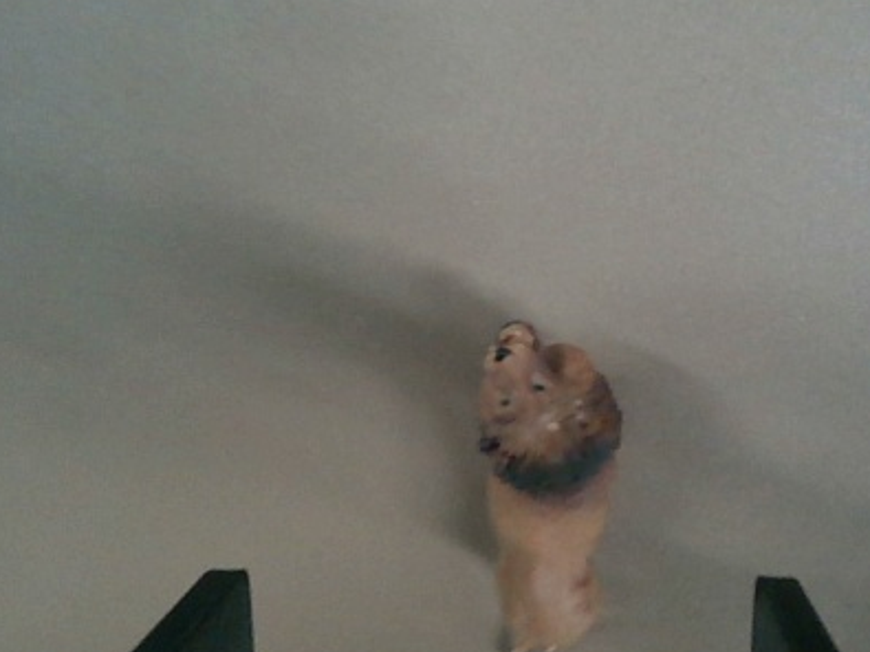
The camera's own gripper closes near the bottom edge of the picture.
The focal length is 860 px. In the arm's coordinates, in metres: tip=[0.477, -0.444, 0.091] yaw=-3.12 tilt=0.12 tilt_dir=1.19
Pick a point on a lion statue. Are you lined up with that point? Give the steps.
Lion statue: pixel (549, 514)
Where the gripper would land: (520, 540)
Gap right in the image ≈ 0.007 m
Gap up in the image ≈ 0.008 m
Image right, in the arm's axes = (cos(yaw), sin(yaw)) = (cos(-3.12), sin(-3.12)) = (-1.000, -0.022)
Image up, in the arm's axes = (-sin(yaw), cos(yaw)) = (0.022, -1.000)
Move = gap right * image right + gap up * image up = 0.007 * (-1.000, -0.022) + 0.008 * (0.022, -1.000) = (-0.007, -0.008) m
Goal = tip + move = (0.477, -0.444) + (-0.007, -0.008) = (0.470, -0.452) m
Distance to move = sqrt((-0.007)^2 + (-0.008)^2) = 0.011 m
Lined up (within 0.02 m)? 0.011 < 0.02, so yes
